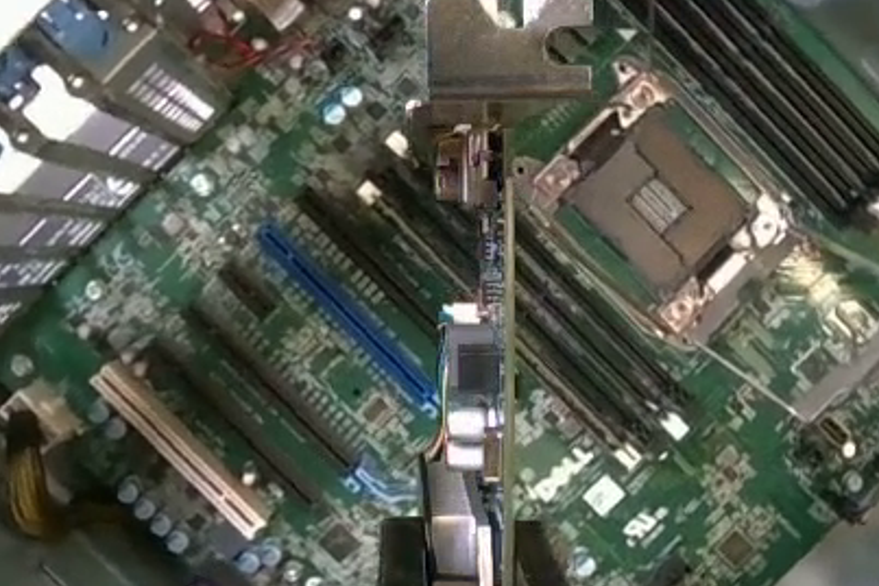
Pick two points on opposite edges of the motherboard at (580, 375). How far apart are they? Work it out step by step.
Actual span ≈ 29.0 cm
Edge pixels: (247, 66), (789, 569)
Span in pixels = √((789 - 247)² + (569 - 66)²) = 739 px
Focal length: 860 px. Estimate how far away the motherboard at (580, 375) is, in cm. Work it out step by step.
Depth = focal length × actual span / span in pixels = 860 × 29.0 / 739 = 33.7 cm
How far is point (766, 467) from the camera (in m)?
0.336
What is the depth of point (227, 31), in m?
0.306
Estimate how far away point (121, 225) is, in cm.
33.3
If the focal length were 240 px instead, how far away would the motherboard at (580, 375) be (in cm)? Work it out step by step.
Depth = focal length × actual span / span in pixels = 240 × 29.0 / 739 = 9.4 cm
